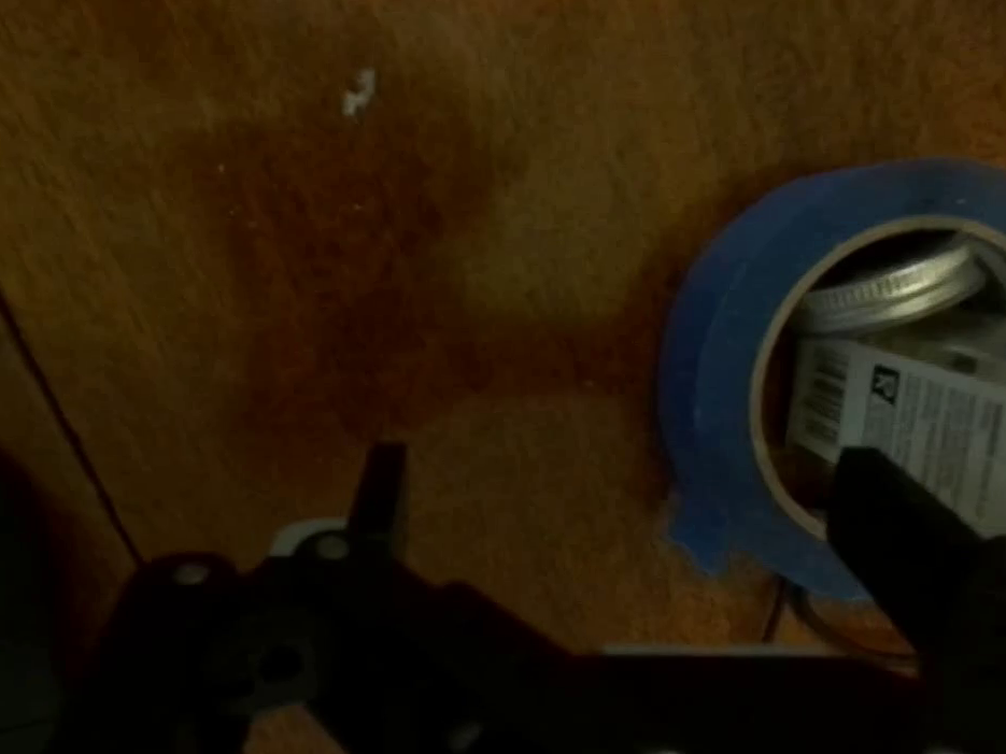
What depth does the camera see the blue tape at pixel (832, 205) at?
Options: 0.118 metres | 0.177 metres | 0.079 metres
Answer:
0.177 metres
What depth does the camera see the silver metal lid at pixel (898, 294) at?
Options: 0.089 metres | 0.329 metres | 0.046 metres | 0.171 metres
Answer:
0.171 metres
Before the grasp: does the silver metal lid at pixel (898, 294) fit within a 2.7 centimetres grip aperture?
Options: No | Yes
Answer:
Yes
